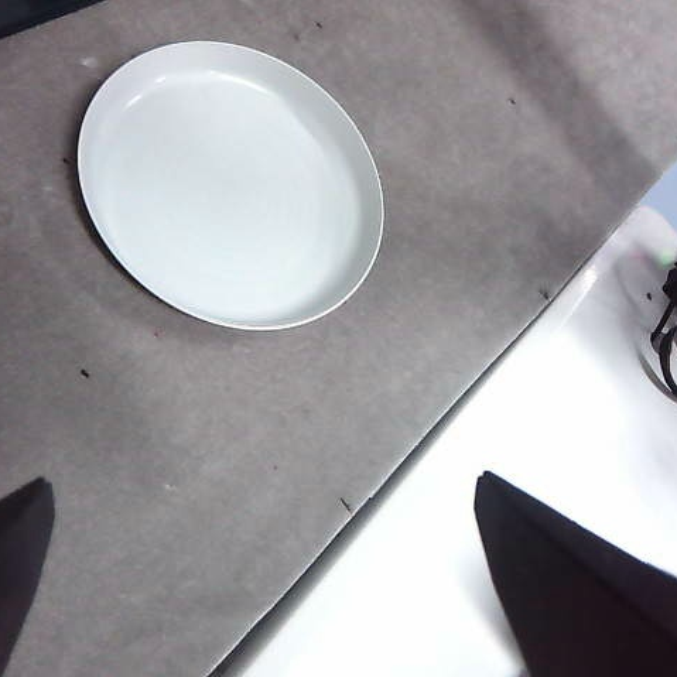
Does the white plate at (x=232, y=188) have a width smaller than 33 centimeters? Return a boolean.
true
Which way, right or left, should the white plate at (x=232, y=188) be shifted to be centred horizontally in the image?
right
